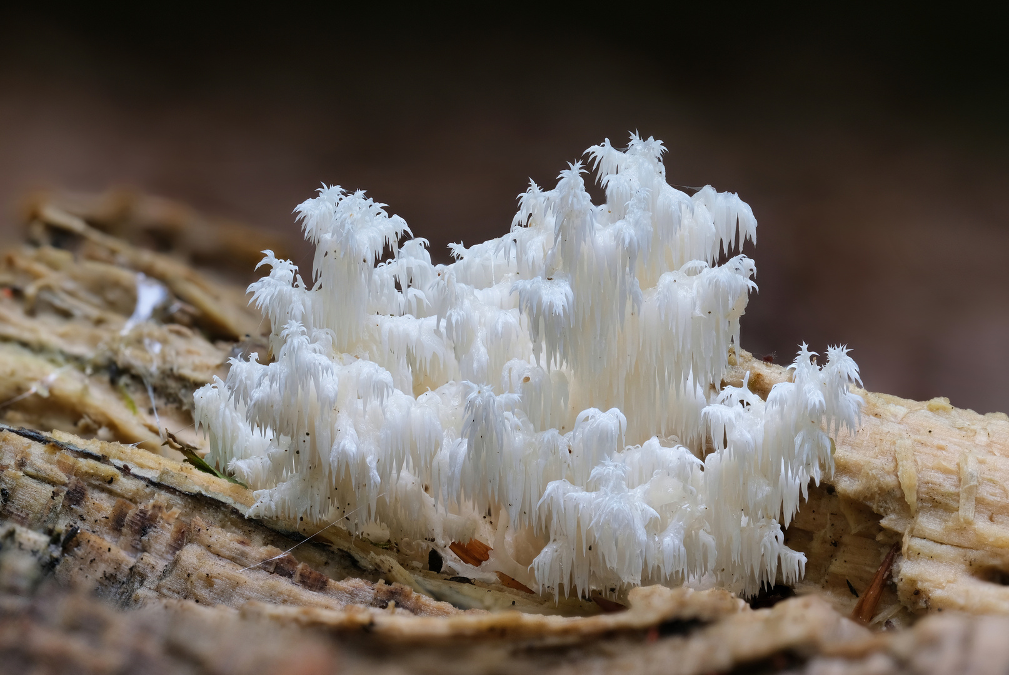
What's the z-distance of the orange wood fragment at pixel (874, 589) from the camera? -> 9.4 cm
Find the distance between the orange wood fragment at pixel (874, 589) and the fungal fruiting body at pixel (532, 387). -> 5.2 cm
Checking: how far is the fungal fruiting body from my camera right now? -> 8.7 cm
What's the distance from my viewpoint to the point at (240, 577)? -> 8.4 cm
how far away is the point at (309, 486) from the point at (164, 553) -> 1.8 cm
